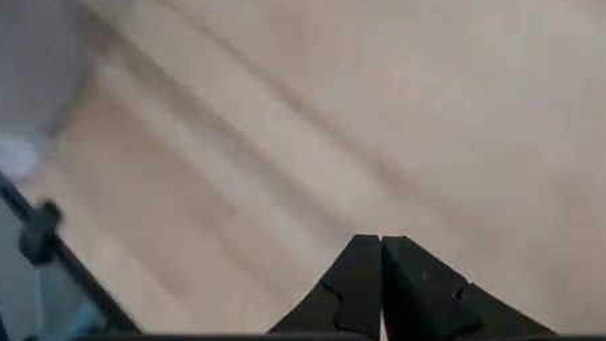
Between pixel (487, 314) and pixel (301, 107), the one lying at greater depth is pixel (301, 107).
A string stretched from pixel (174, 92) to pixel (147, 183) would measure 3.1in.
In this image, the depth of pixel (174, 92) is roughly 13.8in.
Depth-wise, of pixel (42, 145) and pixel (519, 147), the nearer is pixel (519, 147).
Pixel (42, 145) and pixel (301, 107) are 10.3in apart.
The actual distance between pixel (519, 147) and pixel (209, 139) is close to 8.6in.
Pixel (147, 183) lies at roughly 14.3in from the camera.
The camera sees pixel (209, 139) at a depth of 13.2in.
